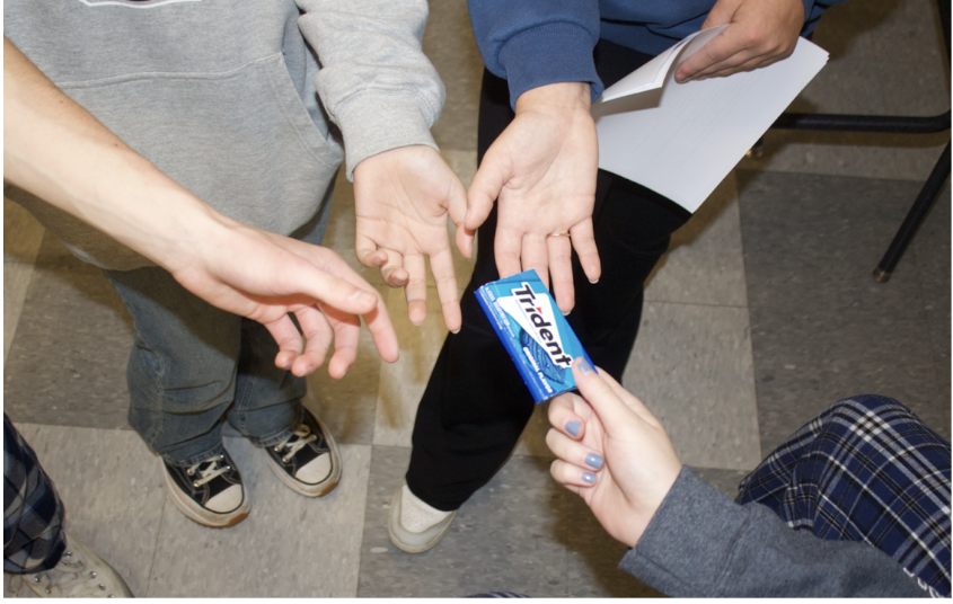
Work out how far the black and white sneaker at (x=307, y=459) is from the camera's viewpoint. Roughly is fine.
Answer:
4 feet
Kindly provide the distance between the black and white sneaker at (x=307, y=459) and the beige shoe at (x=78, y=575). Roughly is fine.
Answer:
1 foot
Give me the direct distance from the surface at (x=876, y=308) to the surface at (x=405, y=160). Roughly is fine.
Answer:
3 feet
